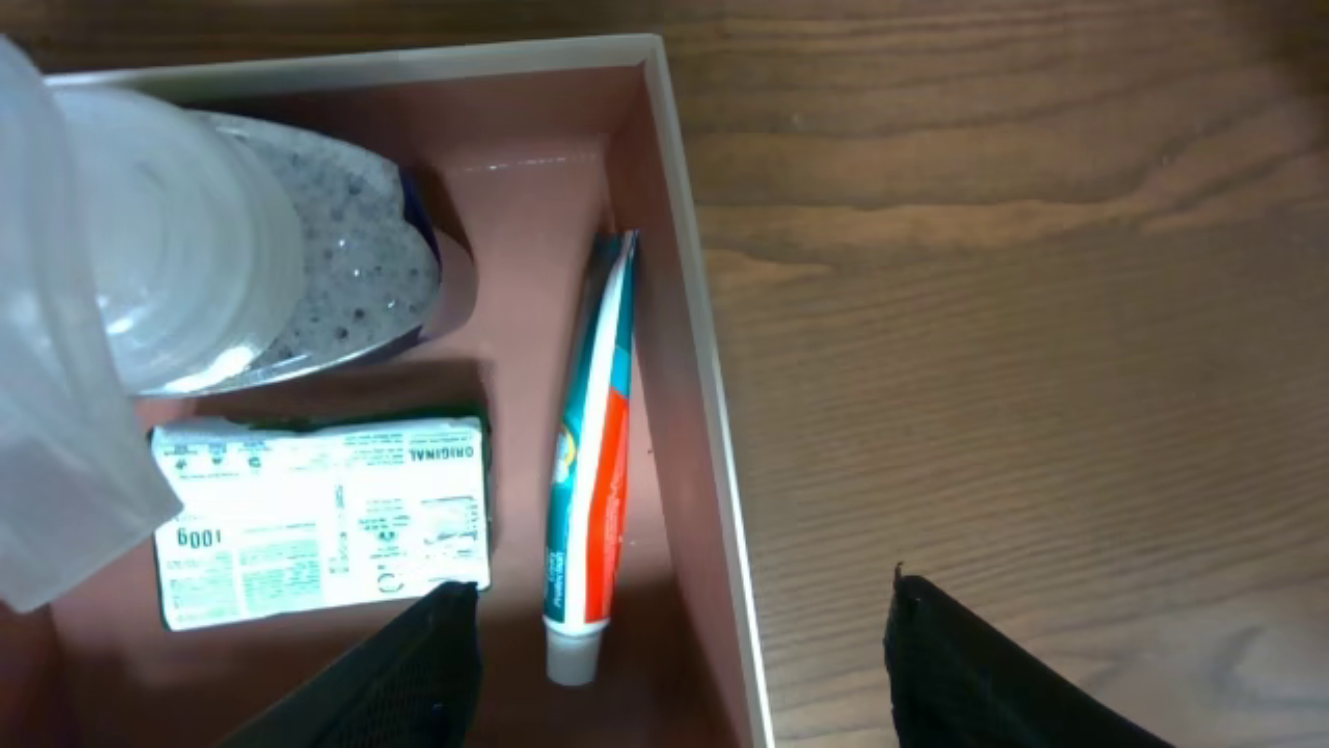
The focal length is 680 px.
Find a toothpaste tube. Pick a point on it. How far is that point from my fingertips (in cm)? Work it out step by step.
Where the fingertips would meet: pixel (662, 614), depth ≈ 9.5 cm
Toothpaste tube: pixel (584, 537), depth ≈ 20.6 cm
Ahead = object depth - fingertip depth = 20.6 - 9.5 = 11.1 cm
Right of the fingertips ≈ -2.5 cm
Down from the fingertips ≈ 1.6 cm
Total distance = √(ahead² + right² + down²) = √(11.1² + (-2.5)² + 1.6²) = 11.5 cm
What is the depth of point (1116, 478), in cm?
27.7
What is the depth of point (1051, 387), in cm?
26.8
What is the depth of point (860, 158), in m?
0.244
